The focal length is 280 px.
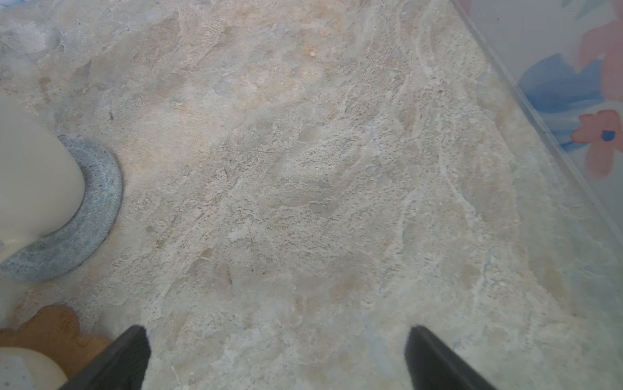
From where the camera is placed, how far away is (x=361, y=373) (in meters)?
0.168

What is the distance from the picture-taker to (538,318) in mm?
182

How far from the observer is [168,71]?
223 millimetres

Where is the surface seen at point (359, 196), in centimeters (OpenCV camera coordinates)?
(3.2, 0.0, 19.8)

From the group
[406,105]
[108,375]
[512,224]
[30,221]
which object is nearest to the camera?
[108,375]

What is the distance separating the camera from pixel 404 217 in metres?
0.195

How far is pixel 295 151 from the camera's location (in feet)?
0.676

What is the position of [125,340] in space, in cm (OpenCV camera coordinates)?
(-5.7, 4.2, 7.9)

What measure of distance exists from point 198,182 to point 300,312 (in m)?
0.111

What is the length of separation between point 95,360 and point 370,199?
0.166 meters

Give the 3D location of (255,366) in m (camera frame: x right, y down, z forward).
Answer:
(-0.034, 0.095, 0.165)

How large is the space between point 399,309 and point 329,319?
0.043 metres

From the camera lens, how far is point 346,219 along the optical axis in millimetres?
193

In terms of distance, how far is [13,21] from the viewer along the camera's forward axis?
23.5 cm

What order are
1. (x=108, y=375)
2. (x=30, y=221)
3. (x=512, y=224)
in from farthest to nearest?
(x=512, y=224) > (x=30, y=221) > (x=108, y=375)

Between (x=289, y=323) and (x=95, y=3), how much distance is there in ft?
1.088

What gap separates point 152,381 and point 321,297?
0.111m

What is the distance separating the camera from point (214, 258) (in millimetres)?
181

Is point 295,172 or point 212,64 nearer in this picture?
point 295,172

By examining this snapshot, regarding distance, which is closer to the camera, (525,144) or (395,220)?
(395,220)

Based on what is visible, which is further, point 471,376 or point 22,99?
point 22,99

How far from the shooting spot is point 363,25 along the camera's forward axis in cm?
24.4

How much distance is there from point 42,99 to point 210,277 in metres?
0.214
